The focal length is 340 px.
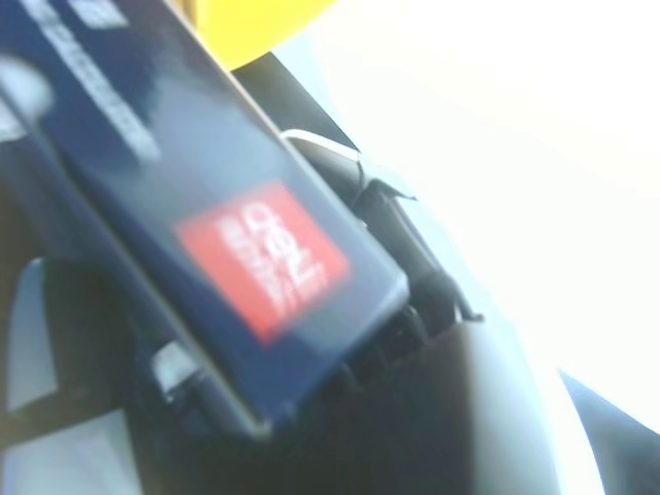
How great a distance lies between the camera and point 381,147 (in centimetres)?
43.8
